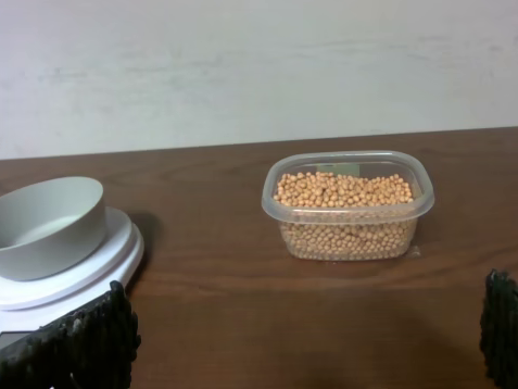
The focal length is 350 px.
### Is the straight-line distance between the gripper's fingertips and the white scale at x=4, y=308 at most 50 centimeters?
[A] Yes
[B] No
A

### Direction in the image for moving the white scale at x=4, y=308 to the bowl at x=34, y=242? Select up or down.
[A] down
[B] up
B

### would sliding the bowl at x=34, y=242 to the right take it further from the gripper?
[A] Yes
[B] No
B

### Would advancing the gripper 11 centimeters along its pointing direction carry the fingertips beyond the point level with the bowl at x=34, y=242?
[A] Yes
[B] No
B

